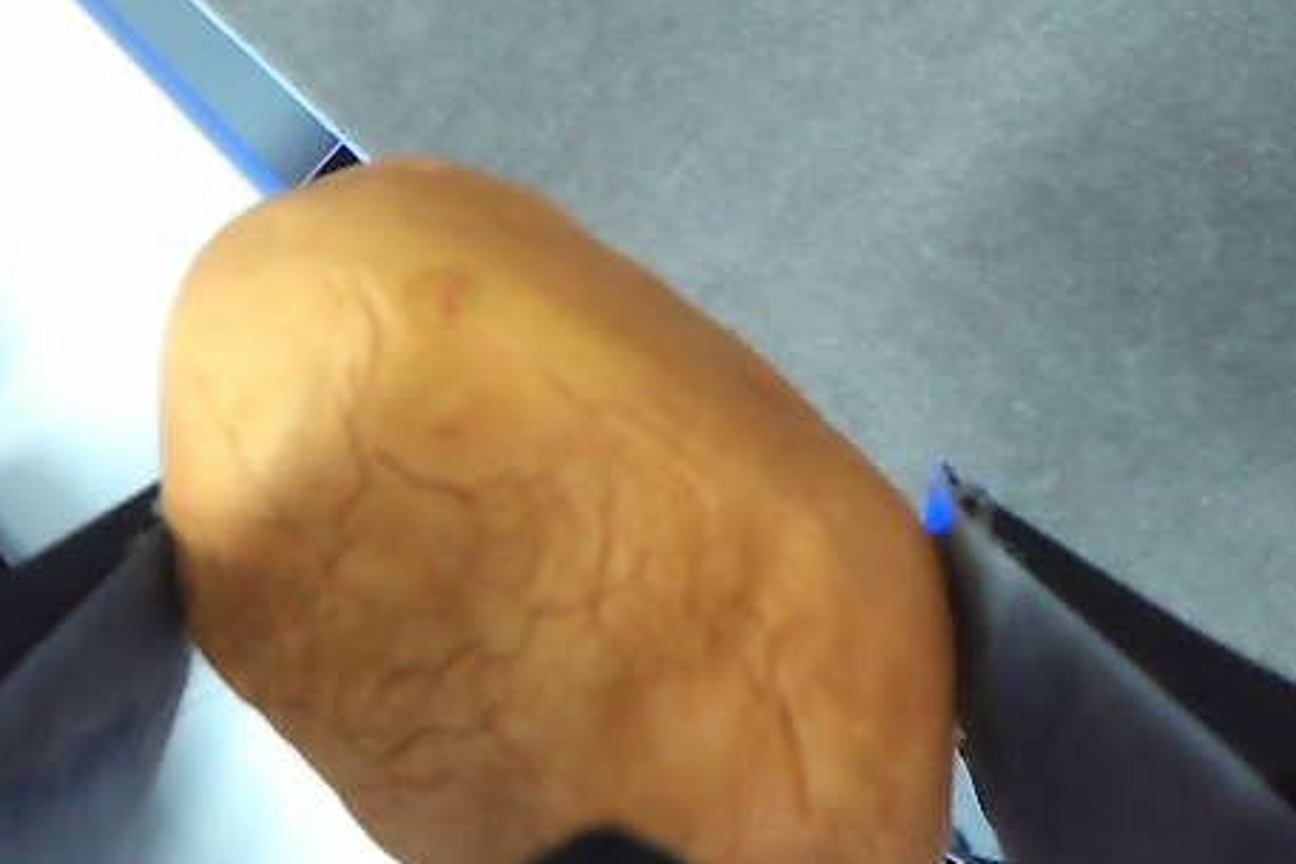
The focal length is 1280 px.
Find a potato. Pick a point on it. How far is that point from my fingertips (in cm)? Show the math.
Where the fingertips would meet: at (587, 504), depth ≈ 13.4 cm
Potato: at (552, 549), depth ≈ 9.9 cm
Forward = object depth - fingertip depth = 9.9 - 13.4 = -3.5 cm
Right of the fingertips ≈ -0.3 cm
Down from the fingertips ≈ -0.3 cm
Total distance = sqrt(forward^2 + right^2 + down^2) = sqrt((-3.5)^2 + (-0.3)^2 + (-0.3)^2) = 3.5 cm
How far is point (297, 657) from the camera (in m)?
0.102
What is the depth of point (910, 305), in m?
0.316
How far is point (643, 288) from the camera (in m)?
0.116
